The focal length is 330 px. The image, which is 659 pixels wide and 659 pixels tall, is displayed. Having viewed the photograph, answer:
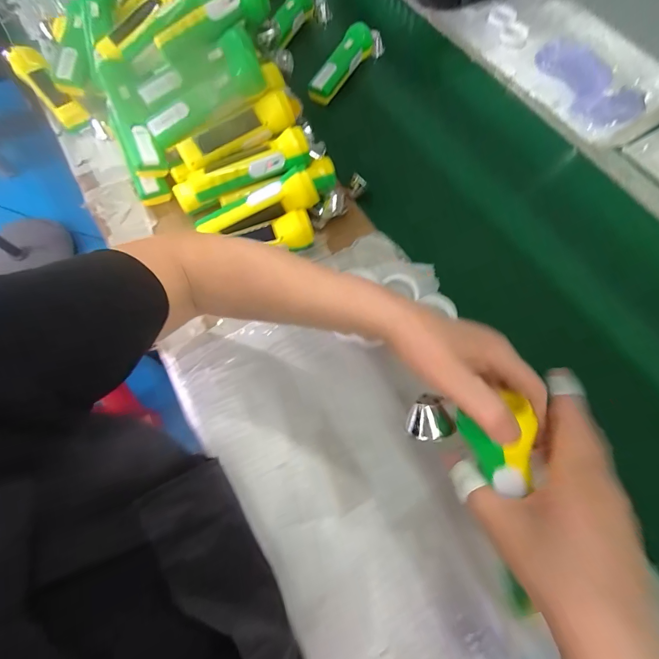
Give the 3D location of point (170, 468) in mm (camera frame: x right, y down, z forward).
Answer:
(-120, 106, 252)

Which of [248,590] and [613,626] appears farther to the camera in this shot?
[248,590]

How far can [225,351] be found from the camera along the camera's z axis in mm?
407

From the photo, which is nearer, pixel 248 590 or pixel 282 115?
pixel 248 590

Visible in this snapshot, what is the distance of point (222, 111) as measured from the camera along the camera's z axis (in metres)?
0.439

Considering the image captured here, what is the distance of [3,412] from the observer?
0.538ft

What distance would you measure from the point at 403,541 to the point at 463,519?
6.7 centimetres

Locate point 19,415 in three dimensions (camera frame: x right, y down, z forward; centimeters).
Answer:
(-15.7, 4.4, 16.9)

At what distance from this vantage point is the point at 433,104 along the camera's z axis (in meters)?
0.710

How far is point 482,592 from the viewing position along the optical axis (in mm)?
321

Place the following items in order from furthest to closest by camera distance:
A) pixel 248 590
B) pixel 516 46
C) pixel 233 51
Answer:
pixel 516 46 → pixel 233 51 → pixel 248 590

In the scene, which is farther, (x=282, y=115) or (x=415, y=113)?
(x=415, y=113)

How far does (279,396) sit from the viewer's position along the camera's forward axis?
38.8 centimetres

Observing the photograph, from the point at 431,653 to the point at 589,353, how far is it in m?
0.412

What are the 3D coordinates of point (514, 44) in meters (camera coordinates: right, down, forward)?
(0.371, -0.570, 0.659)

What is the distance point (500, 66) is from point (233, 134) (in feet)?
1.772

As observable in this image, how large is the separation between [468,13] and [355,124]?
0.327 metres

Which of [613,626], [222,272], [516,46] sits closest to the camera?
[613,626]

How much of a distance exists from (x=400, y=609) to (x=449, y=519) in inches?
3.77

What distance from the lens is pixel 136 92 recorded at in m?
0.445

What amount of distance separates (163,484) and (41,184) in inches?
65.80

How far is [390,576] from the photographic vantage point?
0.329m

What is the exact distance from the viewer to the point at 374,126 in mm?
715
